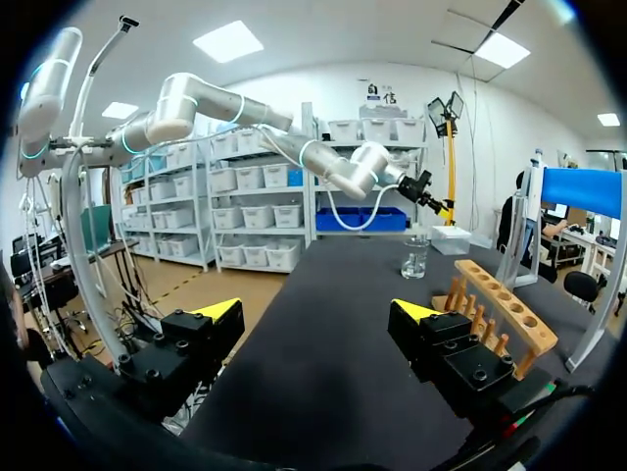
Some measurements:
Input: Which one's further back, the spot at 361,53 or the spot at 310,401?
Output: The spot at 361,53
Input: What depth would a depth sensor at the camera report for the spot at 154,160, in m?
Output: 2.38 meters
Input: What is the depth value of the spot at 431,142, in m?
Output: 2.02 meters
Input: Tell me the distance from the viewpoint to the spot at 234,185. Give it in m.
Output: 2.08 meters
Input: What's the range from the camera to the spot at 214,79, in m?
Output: 2.10 meters
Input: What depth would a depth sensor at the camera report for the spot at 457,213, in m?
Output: 2.12 meters
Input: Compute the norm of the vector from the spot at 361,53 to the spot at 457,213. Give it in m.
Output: 2.29 meters
